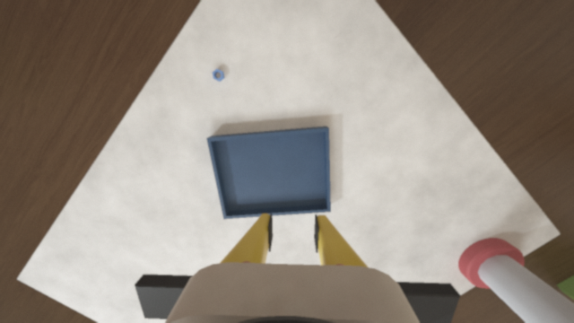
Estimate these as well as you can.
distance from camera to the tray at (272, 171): 30 cm
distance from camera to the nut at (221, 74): 26 cm
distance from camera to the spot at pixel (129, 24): 103 cm
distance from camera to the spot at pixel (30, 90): 114 cm
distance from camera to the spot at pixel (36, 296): 163 cm
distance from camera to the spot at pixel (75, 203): 33 cm
